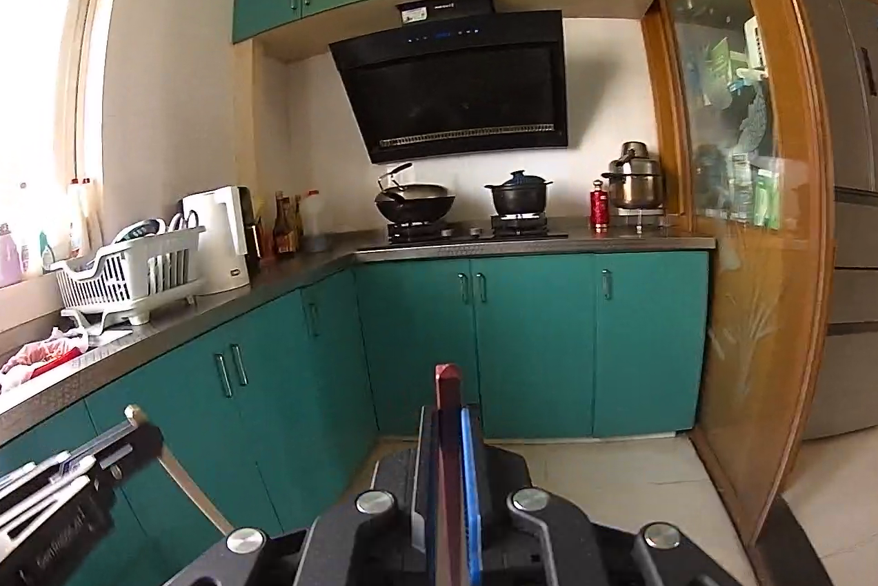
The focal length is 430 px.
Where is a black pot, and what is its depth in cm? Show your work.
Pixel: (521, 194)
Opposite edges: (492, 193), (546, 191)
Size in pixels = sqrt((546 - 492)^2 + (193 - 191)^2) = 54 px
Real size: about 20.9 cm
Distance = focal length * real size / size in pixels = 430 * 20.9 / 54 = 166.4 cm
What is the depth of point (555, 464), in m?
1.48
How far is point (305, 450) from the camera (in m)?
1.14
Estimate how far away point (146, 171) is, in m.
1.10
